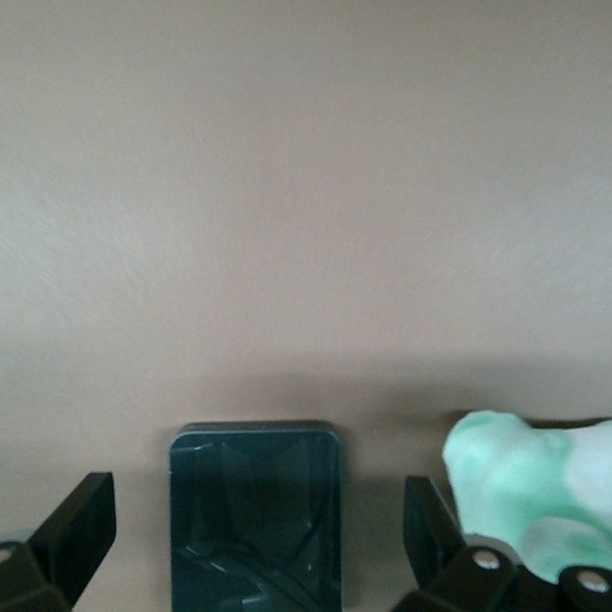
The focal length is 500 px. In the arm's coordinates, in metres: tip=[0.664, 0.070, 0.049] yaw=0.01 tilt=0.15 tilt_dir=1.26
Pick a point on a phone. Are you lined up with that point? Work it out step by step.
Phone: pixel (256, 497)
Spot straight below the gripper: (265, 453)
Gap right in the image ≈ -0.003 m
Gap up in the image ≈ -0.018 m
Image right, in the arm's axes = (cos(yaw), sin(yaw)) = (cos(0.01), sin(0.01)) = (1.000, 0.010)
Image up, in the arm's axes = (-sin(yaw), cos(yaw)) = (-0.010, 1.000)
Move = gap right × image right + gap up × image up = -0.003 × (1.000, 0.010) + (-0.018) × (-0.010, 1.000) = (-0.003, -0.018) m
Target = tip + move = (0.664, 0.070) + (-0.003, -0.018) = (0.661, 0.052) m
Length of the move = √((-0.003)² + (-0.018)²) = 0.018 m
Lined up (within 0.02 m)? 0.018 < 0.02, so yes
